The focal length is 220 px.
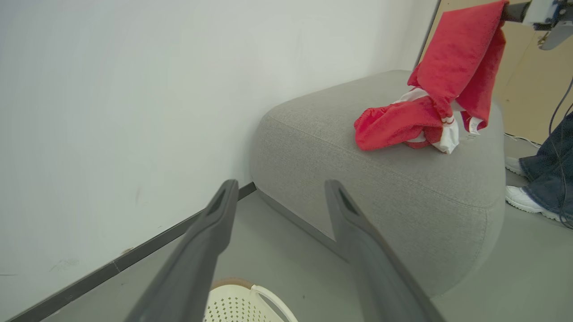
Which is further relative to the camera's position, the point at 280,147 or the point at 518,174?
the point at 518,174

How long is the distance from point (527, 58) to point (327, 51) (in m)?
1.410

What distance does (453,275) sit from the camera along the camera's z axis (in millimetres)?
369

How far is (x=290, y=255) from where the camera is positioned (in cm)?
59.6

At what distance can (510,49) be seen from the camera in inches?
49.06

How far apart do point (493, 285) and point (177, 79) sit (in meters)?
0.938

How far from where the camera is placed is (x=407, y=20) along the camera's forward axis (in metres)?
1.148

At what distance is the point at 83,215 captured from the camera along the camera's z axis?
40.7 cm

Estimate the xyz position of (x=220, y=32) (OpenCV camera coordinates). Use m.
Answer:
(-0.134, -0.256, 0.446)

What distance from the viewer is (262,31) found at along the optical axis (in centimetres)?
51.7

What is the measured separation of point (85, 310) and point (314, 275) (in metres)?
0.515

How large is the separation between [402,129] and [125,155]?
20.00 inches

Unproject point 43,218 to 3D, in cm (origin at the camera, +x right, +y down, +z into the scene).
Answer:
(-42.0, 10.7, 35.6)

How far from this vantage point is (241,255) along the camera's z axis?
0.584 metres

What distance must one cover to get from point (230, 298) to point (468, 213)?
16.41 inches

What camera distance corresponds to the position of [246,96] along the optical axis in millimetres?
575

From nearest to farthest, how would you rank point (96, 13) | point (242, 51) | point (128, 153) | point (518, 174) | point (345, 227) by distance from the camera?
point (345, 227) < point (96, 13) < point (128, 153) < point (242, 51) < point (518, 174)

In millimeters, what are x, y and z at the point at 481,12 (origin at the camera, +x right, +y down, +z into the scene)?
(233, -171, 244)

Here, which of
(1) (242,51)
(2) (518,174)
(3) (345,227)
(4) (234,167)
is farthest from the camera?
(2) (518,174)

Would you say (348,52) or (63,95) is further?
(348,52)

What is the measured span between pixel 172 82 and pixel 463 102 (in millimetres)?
495

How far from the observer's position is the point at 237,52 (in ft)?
1.623

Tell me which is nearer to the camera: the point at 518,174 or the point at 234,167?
the point at 234,167
